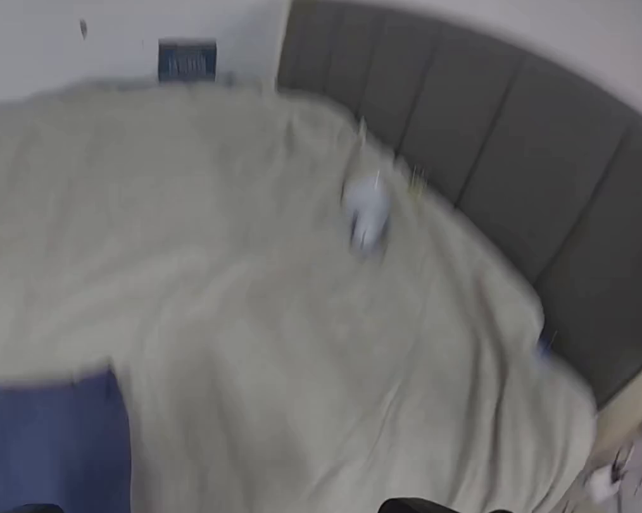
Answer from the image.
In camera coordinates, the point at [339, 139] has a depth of 72.6 cm.
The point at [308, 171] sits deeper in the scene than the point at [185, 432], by 38.0 cm.
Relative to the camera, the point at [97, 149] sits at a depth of 52.4 cm.
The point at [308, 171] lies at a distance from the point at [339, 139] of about 16.4 cm.
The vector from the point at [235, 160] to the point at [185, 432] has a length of 45.6 cm.
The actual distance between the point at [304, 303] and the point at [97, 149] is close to 45.3 cm.
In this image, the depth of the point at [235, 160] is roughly 57.7 cm.
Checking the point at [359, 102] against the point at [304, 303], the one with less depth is the point at [304, 303].
